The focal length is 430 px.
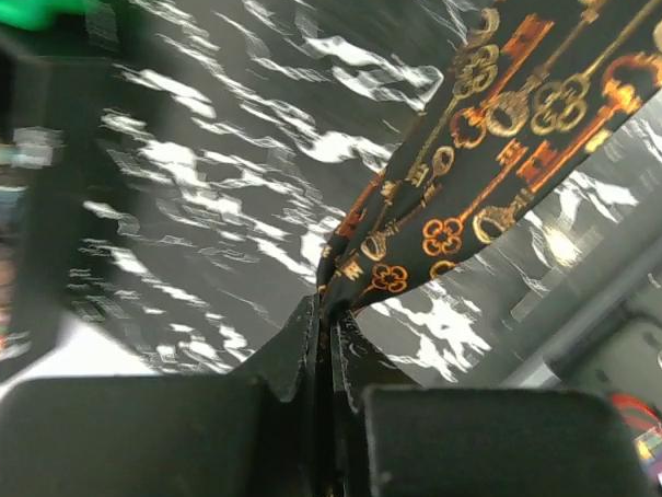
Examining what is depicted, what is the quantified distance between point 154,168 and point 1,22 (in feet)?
0.427

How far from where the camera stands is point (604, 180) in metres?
0.254

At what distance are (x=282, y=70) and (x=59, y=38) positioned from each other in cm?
16.3

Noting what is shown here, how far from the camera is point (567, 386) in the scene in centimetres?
30.1

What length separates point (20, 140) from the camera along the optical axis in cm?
28.8

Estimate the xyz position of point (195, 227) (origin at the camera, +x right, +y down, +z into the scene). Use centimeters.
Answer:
(-11.6, -1.8, 36.6)

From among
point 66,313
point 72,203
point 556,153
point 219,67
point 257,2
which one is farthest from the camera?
point 66,313

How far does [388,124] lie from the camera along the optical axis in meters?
0.283

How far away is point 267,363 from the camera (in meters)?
0.087

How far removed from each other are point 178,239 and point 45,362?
0.835 feet

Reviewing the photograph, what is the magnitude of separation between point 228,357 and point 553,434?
16.13 inches

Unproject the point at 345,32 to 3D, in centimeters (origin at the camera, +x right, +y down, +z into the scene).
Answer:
(0.9, -13.7, 27.0)

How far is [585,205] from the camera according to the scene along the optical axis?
0.263 m

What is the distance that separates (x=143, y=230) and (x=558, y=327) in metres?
0.350

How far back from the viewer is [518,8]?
12.2 cm

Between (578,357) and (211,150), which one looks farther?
(211,150)

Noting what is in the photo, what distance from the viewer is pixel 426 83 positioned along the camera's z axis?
266 millimetres

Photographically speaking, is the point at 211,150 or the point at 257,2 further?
the point at 211,150

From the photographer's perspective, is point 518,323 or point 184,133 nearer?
point 518,323

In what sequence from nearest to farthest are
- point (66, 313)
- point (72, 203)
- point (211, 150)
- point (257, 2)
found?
point (257, 2), point (211, 150), point (72, 203), point (66, 313)

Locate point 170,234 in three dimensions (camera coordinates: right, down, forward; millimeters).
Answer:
(-143, -12, 379)

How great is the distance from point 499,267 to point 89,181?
13.83 inches

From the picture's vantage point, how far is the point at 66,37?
31.0 centimetres
